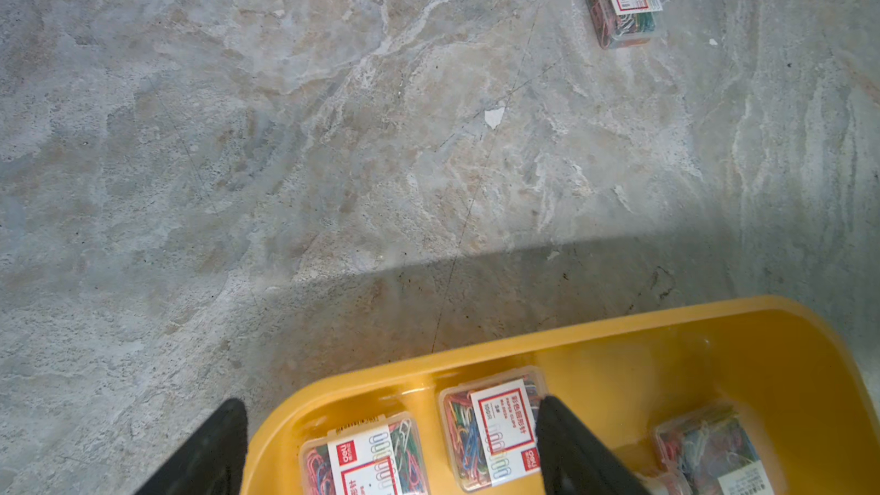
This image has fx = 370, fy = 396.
Centering the tool tip on the yellow tray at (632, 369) calls for a sideways translation of 0.173 meters right.
With respect to the fingers, the red label at (526, 459) is located on the right.
For the fingers to point right at the red label at (526, 459), the wrist-cam view says move down.
Along where the gripper points, the separation between its tips and the yellow tray is 0.121 meters.
The red label at (526, 459) lies ahead of the gripper tips, along the gripper axis, by 0.065 meters.
